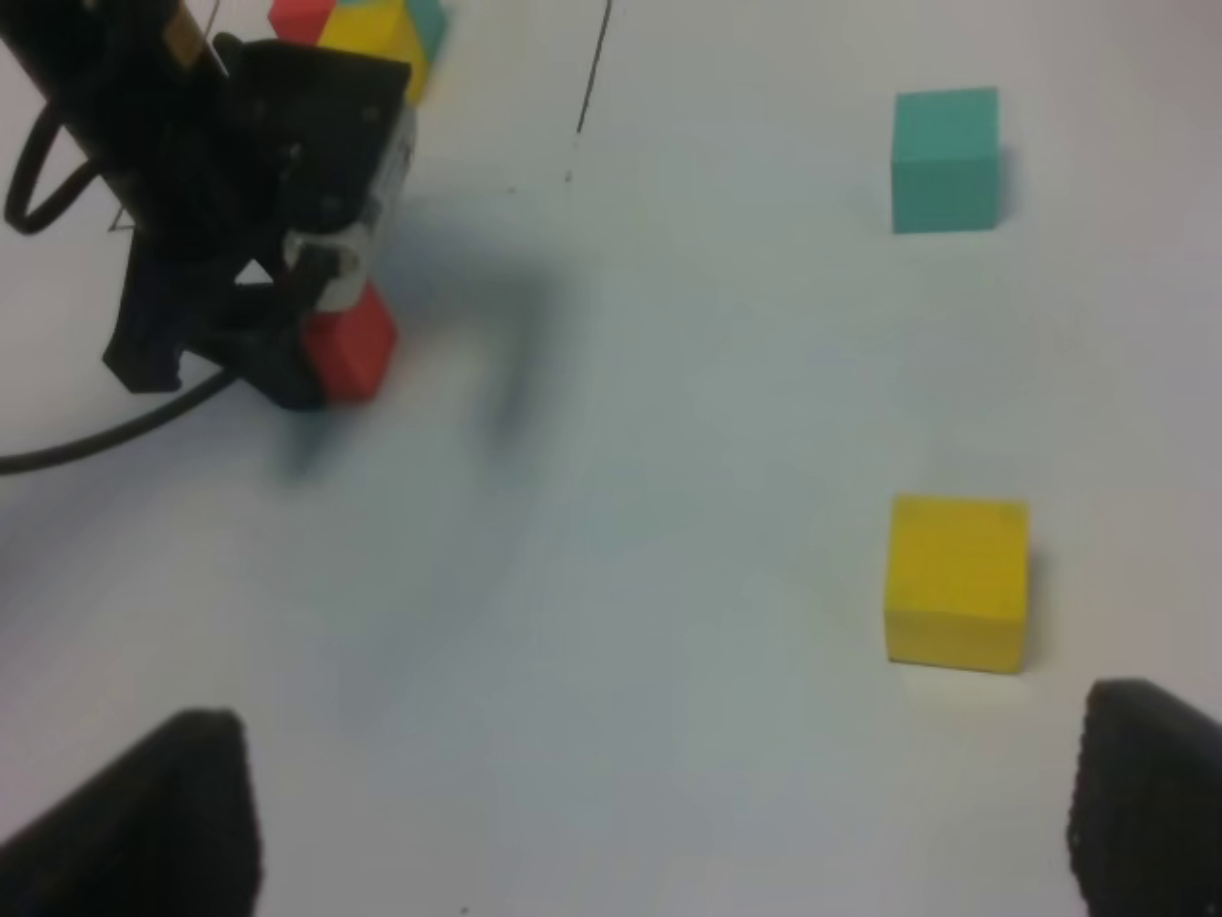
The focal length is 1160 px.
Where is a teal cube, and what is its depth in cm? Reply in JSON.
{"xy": [948, 132], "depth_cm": 45.6}
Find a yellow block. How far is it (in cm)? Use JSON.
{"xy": [957, 574], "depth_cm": 35.2}
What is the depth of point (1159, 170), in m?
0.48
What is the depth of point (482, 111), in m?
0.60
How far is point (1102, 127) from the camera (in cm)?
50.2
